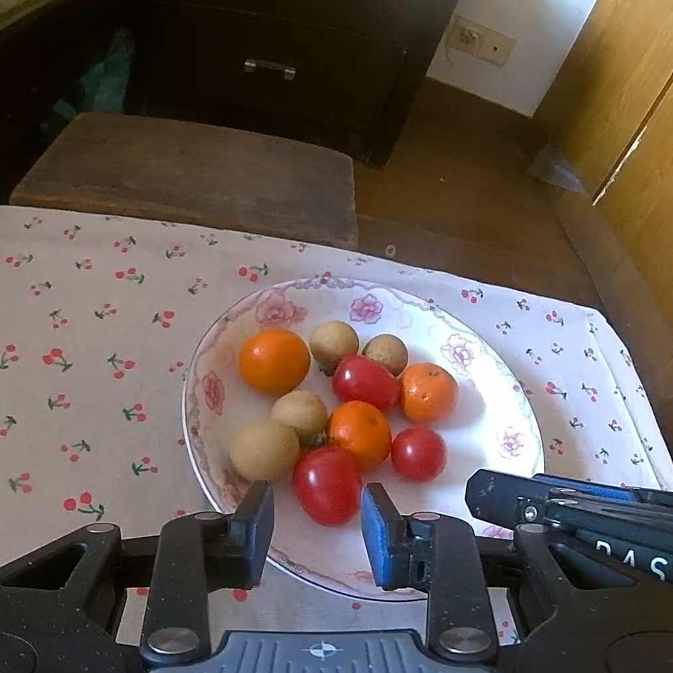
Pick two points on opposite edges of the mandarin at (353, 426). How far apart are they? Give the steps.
Actual size: about 3.4 cm
Opposite edges: (334, 409), (387, 457)
Apparent size = sqrt((387 - 334)^2 + (457 - 409)^2) = 72 px
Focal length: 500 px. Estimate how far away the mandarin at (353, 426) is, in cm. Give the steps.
Depth = focal length * actual size / apparent size = 500 * 3.4 / 72 = 23.6 cm
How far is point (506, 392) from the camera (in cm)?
26.8
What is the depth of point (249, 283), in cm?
30.8
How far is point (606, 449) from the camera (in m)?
0.302
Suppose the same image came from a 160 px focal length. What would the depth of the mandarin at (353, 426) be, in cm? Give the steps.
Depth = focal length * actual size / apparent size = 160 * 3.4 / 72 = 7.6 cm
